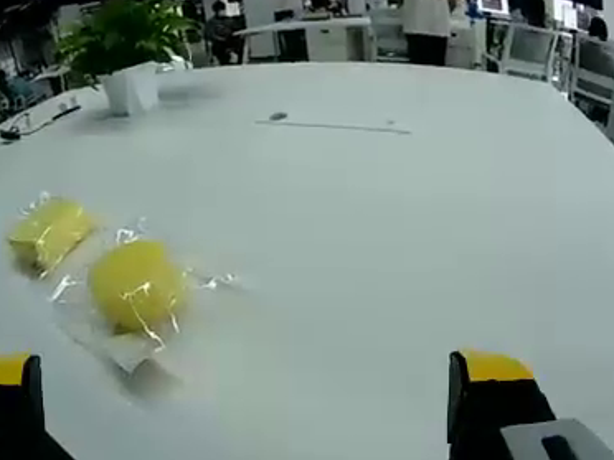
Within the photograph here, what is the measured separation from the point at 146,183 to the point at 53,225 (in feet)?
0.577

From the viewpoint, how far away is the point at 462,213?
1.198ft

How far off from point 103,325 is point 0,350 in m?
0.113

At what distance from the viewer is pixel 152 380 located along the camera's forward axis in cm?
21.1

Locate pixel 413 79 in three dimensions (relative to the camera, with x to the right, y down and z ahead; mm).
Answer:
(330, -431, 930)

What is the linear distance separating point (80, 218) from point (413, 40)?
270.1 centimetres

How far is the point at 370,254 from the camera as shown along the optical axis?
0.319m

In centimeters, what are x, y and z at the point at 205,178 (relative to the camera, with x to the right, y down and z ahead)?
(-14.2, -7.2, 47.2)

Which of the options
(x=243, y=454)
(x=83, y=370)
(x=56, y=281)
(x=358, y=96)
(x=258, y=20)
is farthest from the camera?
(x=258, y=20)

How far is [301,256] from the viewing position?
0.322 meters

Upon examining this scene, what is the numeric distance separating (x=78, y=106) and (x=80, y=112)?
0.092 metres

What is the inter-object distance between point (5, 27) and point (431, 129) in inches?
268.85

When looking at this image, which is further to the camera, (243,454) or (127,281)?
(127,281)

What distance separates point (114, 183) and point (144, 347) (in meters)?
0.352

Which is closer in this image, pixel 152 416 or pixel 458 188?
pixel 152 416

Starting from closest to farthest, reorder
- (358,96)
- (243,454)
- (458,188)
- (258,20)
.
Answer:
(243,454) → (458,188) → (358,96) → (258,20)

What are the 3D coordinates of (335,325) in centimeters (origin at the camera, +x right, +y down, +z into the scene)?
(2.3, 7.1, 25.2)

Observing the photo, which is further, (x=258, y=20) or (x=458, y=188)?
(x=258, y=20)

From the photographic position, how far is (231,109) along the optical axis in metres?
0.778

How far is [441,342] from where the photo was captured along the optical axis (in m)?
0.231

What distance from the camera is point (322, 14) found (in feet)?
11.148

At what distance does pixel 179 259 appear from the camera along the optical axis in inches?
12.70

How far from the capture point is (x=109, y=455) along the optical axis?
0.157 meters
